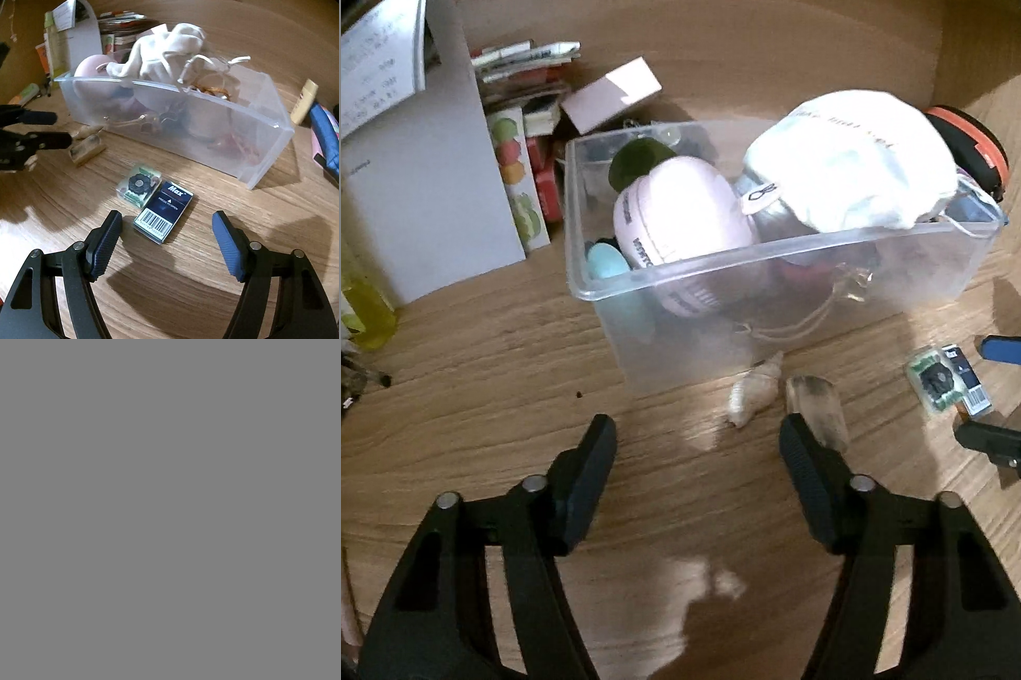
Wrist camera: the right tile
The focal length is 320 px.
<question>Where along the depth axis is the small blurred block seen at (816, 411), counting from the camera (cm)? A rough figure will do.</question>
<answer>About 13 cm</answer>
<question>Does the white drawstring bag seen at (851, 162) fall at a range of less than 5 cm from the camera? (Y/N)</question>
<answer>N</answer>
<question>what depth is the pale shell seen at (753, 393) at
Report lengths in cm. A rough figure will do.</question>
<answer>About 13 cm</answer>
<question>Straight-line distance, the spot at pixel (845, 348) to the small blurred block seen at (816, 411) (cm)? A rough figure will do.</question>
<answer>About 5 cm</answer>
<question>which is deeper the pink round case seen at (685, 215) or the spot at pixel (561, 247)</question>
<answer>The spot at pixel (561, 247)</answer>
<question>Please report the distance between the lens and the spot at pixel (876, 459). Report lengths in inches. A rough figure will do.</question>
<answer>About 5 in</answer>
